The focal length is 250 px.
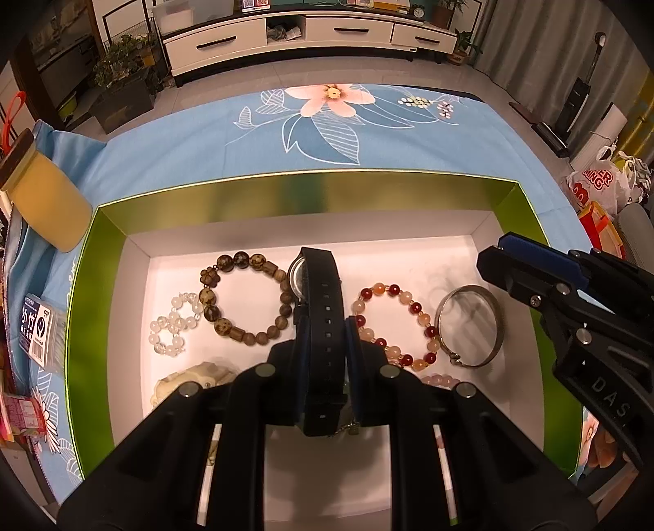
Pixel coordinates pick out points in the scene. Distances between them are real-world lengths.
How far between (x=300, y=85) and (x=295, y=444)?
1416 millimetres

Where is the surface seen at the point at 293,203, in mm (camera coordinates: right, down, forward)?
(-18, -30, 134)

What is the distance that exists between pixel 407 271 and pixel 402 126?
185 mm

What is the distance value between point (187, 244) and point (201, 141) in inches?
5.64

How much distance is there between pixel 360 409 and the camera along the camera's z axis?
0.07 metres

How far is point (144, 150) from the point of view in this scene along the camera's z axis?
221mm

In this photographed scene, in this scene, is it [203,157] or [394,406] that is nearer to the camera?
[394,406]

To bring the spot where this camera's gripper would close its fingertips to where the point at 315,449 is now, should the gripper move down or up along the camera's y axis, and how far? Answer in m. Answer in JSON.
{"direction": "down", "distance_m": 0.080}

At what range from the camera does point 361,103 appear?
0.27 meters

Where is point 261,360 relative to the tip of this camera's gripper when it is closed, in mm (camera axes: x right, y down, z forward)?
(-40, 28, 12)

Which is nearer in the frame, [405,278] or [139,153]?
[405,278]

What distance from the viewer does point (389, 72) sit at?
124.7 centimetres

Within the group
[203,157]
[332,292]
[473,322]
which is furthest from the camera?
[203,157]

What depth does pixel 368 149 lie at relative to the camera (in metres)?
0.23

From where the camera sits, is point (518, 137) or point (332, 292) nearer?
point (332, 292)

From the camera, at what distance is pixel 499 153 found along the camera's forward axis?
10.08 inches

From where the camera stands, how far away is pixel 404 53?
1336mm

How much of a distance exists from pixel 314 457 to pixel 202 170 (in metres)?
0.25

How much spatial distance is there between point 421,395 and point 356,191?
10.3 cm

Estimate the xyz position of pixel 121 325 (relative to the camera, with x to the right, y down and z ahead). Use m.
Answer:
(-0.134, 0.044, 0.119)

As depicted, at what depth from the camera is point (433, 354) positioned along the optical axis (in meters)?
0.15

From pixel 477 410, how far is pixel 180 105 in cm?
153.6

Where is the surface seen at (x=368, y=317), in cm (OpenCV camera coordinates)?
(2.7, 3.8, 15.8)

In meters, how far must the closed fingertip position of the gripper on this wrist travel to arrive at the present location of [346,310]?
0.03

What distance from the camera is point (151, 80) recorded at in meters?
0.94

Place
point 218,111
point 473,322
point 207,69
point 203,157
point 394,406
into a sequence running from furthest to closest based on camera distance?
point 207,69, point 218,111, point 203,157, point 473,322, point 394,406

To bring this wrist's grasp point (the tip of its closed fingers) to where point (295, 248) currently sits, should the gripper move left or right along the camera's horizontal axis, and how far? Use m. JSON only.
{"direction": "left", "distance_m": 0.022}
